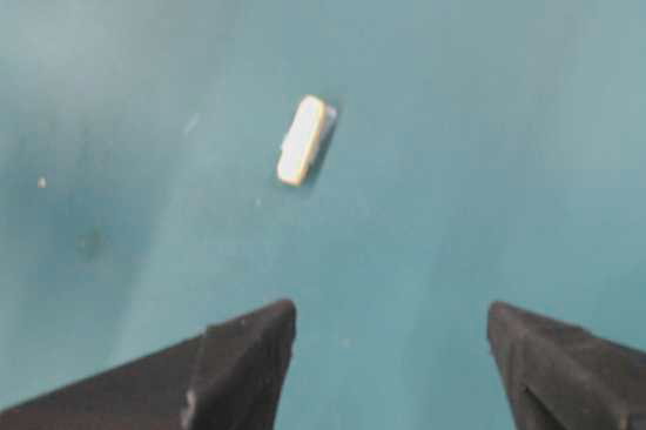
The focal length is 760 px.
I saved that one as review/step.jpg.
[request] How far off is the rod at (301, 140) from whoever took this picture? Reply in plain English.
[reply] It's about 8.1 inches away.
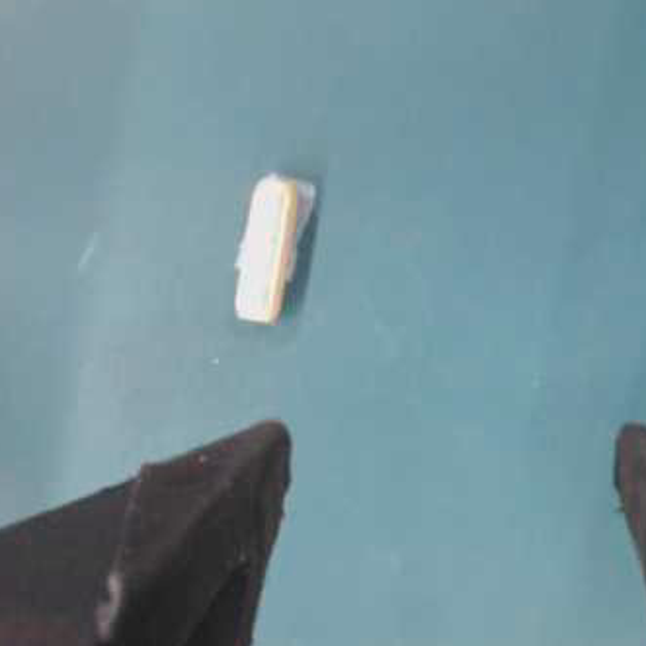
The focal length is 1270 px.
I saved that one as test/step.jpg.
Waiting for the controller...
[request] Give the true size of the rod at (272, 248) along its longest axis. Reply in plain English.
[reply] It comes to about 1.0 inches.
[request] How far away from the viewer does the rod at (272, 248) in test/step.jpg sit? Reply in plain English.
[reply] Roughly 8.2 inches from the viewpoint.
